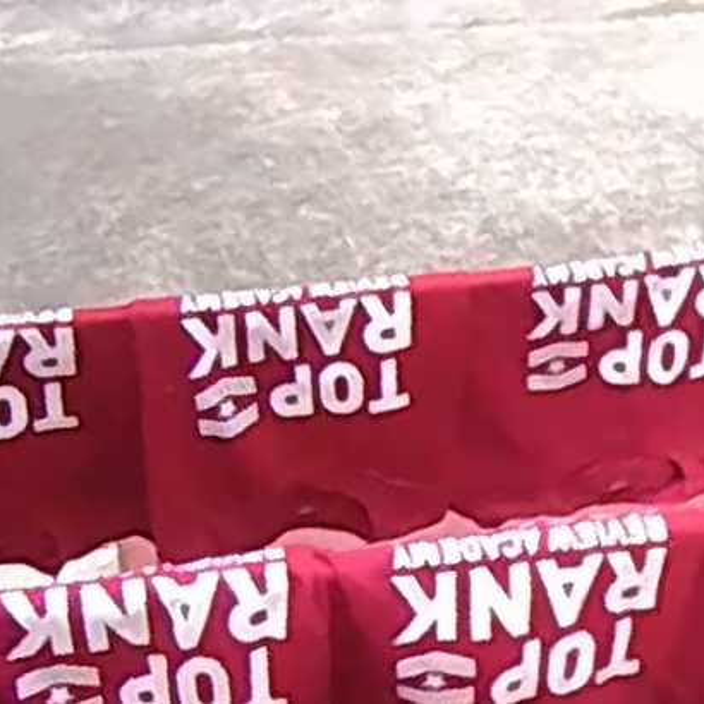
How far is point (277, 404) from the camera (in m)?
1.459
